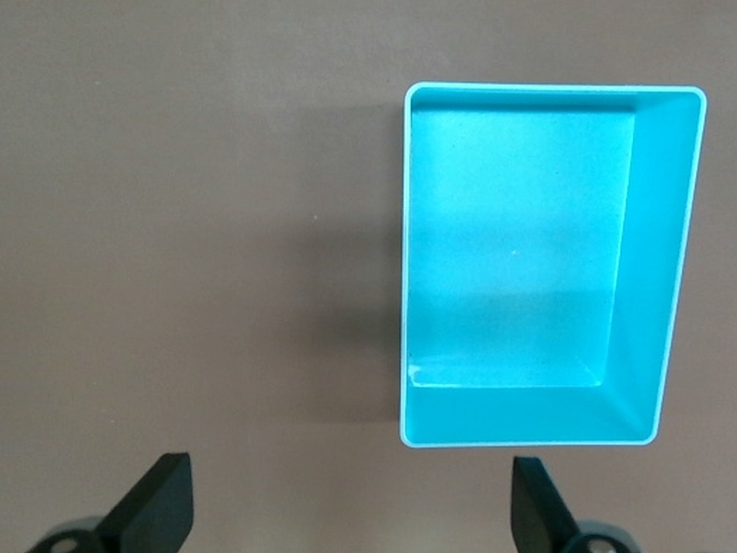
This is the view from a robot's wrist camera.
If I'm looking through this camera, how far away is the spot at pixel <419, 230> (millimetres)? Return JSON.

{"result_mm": 551}

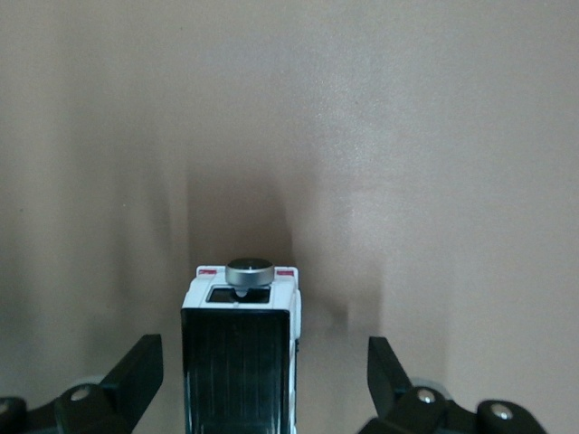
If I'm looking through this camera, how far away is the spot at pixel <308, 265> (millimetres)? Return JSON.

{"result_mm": 184}

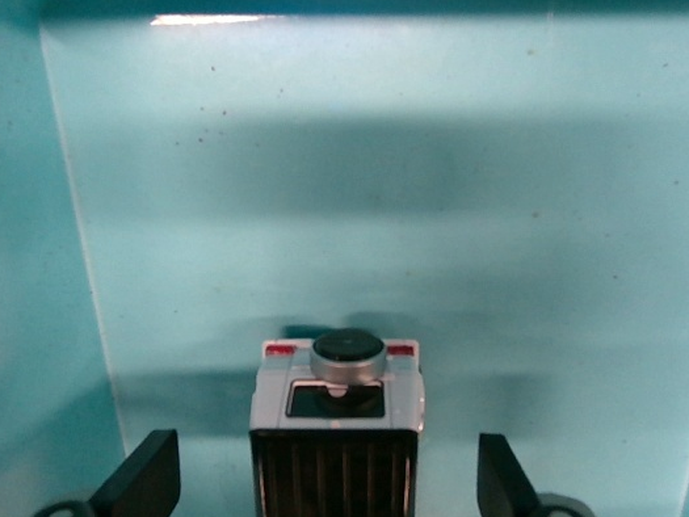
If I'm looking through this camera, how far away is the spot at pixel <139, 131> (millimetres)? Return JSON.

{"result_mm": 155}

